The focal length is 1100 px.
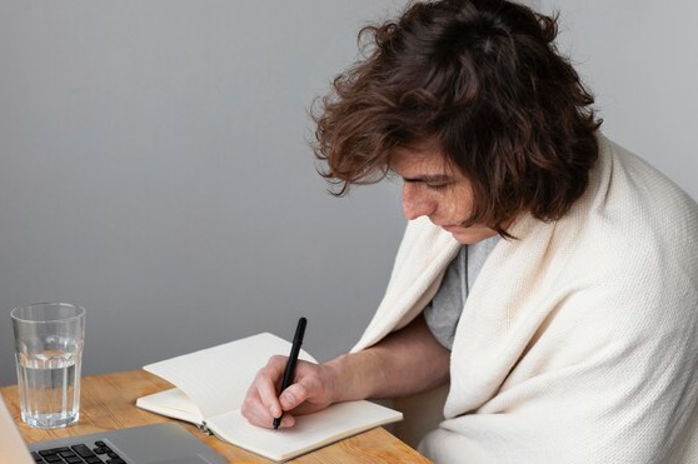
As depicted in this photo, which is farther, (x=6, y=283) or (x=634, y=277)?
(x=6, y=283)

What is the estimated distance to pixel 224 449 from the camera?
1357 mm

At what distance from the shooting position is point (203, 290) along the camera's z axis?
3.09 m

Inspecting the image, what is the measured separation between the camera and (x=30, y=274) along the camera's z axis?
2.83 m

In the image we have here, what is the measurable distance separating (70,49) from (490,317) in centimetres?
161

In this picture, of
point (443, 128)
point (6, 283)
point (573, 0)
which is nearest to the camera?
point (443, 128)

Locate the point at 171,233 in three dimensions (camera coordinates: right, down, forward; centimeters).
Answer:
(-49, 0, 302)

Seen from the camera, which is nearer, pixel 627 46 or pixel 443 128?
pixel 443 128

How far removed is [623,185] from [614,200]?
3cm

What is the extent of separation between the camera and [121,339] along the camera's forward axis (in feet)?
9.81

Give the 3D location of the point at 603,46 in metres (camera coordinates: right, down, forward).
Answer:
(0.76, -0.55, 3.27)

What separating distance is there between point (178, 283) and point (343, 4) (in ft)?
3.04

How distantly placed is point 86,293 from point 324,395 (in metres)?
1.58

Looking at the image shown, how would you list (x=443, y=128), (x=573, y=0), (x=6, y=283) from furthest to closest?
(x=573, y=0) → (x=6, y=283) → (x=443, y=128)

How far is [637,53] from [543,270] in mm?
1801

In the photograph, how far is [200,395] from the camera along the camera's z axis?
1476 mm

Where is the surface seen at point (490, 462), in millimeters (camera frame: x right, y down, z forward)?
(196, 319, 1523)

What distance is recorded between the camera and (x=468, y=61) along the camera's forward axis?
1.36 meters

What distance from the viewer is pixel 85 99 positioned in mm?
2819

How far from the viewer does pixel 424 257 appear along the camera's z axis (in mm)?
1733

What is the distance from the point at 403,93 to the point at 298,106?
1789 mm

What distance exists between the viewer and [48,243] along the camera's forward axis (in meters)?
2.84

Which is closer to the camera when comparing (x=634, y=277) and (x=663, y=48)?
(x=634, y=277)
